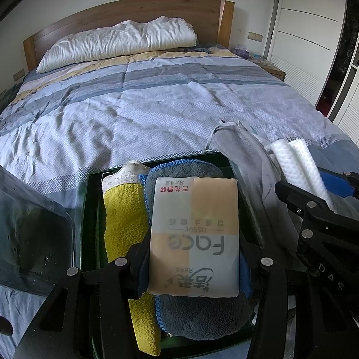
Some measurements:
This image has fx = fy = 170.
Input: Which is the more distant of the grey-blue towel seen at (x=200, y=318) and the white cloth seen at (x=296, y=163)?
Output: white cloth
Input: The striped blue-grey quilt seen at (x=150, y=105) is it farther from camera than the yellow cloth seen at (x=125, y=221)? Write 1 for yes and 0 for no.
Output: 1
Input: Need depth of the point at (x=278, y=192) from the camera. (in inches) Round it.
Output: 5
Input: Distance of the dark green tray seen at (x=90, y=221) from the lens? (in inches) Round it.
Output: 7
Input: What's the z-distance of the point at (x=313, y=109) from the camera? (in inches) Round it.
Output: 16
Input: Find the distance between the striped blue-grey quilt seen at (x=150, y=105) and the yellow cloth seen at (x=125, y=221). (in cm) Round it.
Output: 29
